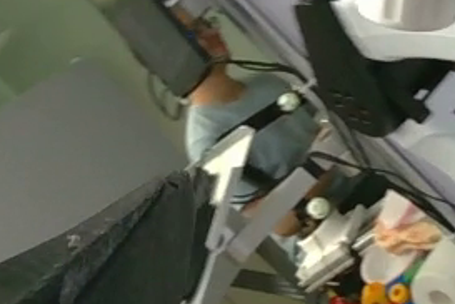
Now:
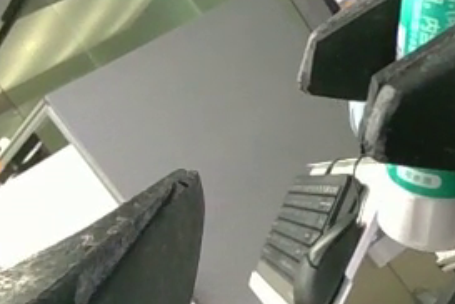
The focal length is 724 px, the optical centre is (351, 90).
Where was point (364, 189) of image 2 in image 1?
[214, 176]
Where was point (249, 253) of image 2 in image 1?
out of view
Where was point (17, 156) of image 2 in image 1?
out of view
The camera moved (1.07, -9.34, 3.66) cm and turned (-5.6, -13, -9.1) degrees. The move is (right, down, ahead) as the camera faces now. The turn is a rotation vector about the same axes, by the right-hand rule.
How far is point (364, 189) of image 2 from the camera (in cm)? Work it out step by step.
Same point in image 1: (214, 176)
Lens distortion: small
Without the rotation = (214, 176) rotated by (5.6, 13, 9.1) degrees = (374, 95)
Disparity in y = 95 - 189 = -94 px
Pixels from centre = 95 - 90 = 5 px
Depth = (focal length * move down - pixels from centre * move ahead) / disparity = (724 * (-9.34) - 5 * 3.66) / (-94) = (-6762.16 - 18.3) / (-94) = -6780.46 / (-94) = 72.1 cm
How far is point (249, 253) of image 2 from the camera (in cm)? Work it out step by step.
Same point in image 1: out of view, so can't triangulate
Depth: about 226.7 cm
